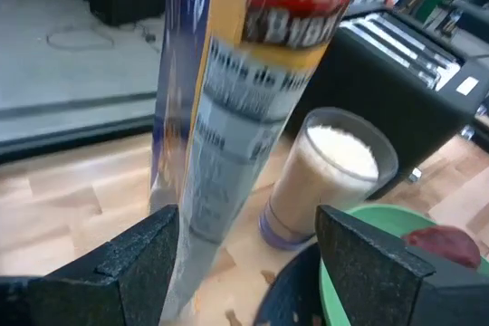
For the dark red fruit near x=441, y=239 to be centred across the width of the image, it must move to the left.
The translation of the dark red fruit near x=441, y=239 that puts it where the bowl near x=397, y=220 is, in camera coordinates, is 1 in to the left, 0 in up and 2 in forward.
